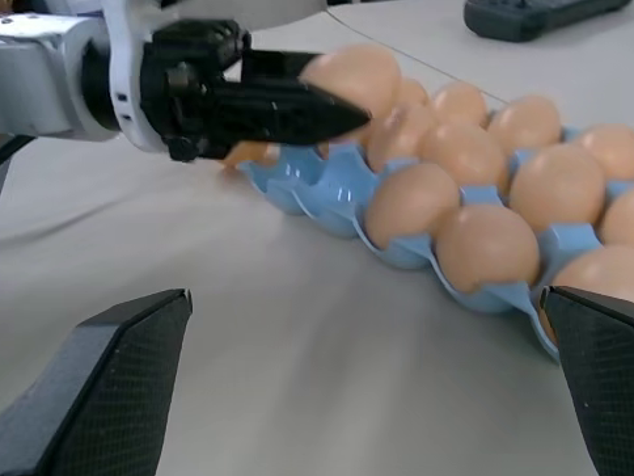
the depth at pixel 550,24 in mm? 555mm
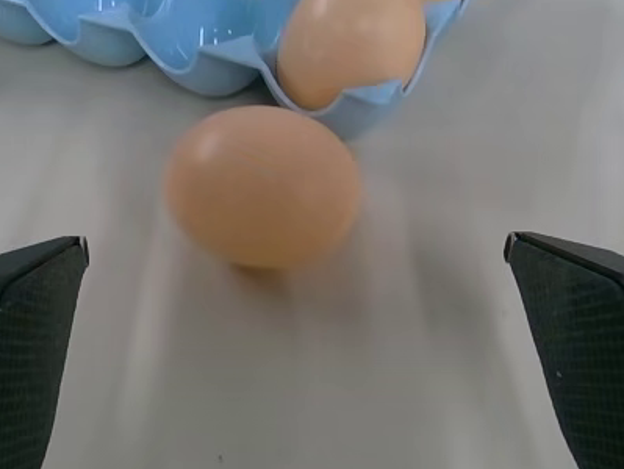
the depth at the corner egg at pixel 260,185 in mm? 142mm
